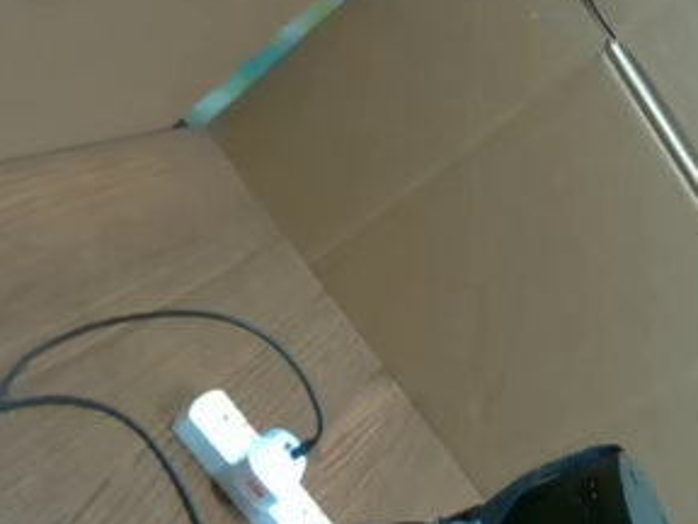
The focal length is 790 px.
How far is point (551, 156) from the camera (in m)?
0.896
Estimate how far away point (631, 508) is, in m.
0.244
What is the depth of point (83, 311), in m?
0.646
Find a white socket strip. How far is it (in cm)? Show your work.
Position in the image: (255, 469)
Edges: (238, 511), (303, 456)
Size in pixels = √((303 − 238)² + (511 − 456)²) = 85 px
True size ≈ 7.2 cm
Depth = focal length × true size / size in pixels = 790 × 7.2 / 85 = 66.9 cm
